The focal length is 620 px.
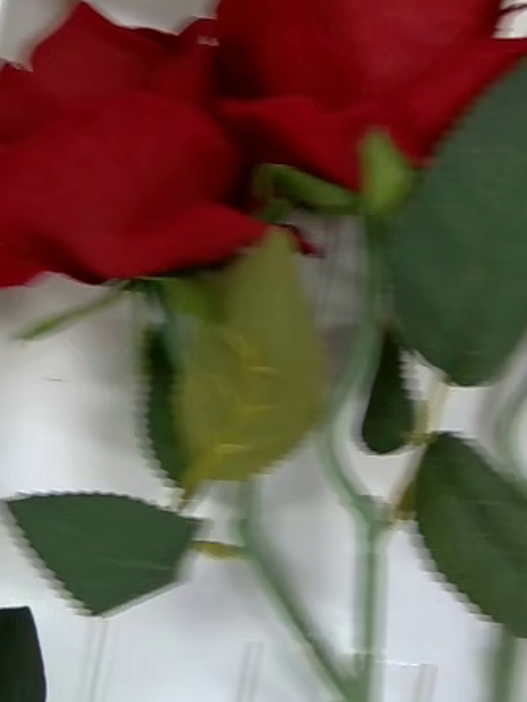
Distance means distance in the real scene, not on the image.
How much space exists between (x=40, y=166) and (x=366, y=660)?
0.180 meters

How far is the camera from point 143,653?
20.7 cm

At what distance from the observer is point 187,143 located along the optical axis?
142 mm

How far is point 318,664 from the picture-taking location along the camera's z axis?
20.5 cm

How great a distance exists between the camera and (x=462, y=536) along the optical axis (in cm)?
15.3

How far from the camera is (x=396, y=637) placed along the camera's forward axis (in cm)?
21.5

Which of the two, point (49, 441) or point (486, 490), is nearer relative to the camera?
point (486, 490)

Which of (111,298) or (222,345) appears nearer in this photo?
(222,345)

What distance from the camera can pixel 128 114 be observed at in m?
0.137

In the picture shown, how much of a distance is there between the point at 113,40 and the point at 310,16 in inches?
2.17

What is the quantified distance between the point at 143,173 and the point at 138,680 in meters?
0.163

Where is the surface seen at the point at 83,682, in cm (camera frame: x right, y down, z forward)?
(-5.8, 10.7, 20.6)

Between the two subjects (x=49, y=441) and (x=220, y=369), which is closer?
(x=220, y=369)

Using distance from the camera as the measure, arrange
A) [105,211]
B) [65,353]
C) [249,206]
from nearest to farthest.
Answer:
[105,211] < [249,206] < [65,353]

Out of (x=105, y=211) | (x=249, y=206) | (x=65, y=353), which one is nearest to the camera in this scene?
(x=105, y=211)

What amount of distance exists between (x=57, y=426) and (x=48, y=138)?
0.329 feet

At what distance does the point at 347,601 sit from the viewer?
0.213 metres

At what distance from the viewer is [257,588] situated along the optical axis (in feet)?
0.690

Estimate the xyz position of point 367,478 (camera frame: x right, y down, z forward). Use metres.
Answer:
(0.036, 0.043, 0.214)

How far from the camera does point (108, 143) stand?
13.7 cm

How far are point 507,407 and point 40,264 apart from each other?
6.28 inches

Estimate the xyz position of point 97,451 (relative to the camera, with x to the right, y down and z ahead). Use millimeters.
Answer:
(-54, 32, 205)

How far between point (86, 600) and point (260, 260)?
9.0cm
